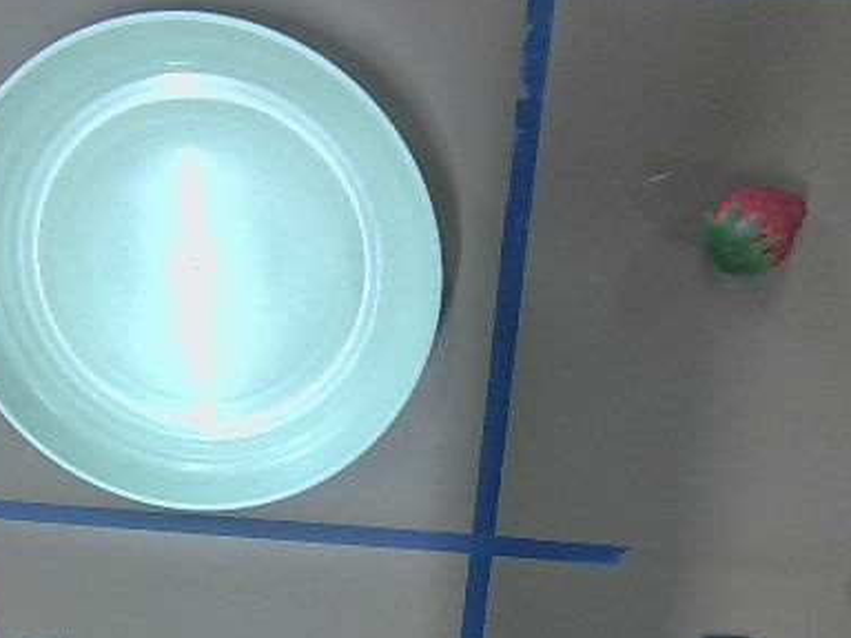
Input: What's the grasp width for the red strawberry @ x=754, y=227 in centimeters?
Output: It measures about 3.0 centimetres.
